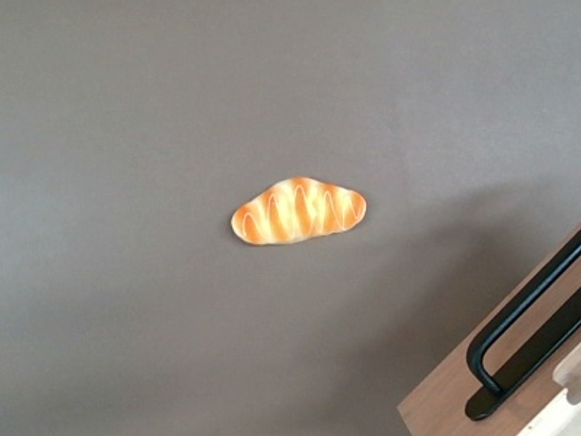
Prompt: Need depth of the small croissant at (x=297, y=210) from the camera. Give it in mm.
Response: 578mm

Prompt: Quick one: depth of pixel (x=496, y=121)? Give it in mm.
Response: 590mm

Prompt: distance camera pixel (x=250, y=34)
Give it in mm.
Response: 585mm

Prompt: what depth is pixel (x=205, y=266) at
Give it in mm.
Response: 591mm

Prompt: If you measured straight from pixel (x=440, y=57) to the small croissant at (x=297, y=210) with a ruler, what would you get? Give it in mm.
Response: 216mm

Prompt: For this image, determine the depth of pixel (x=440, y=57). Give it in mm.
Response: 588mm

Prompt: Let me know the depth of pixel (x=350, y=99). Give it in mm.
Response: 588mm

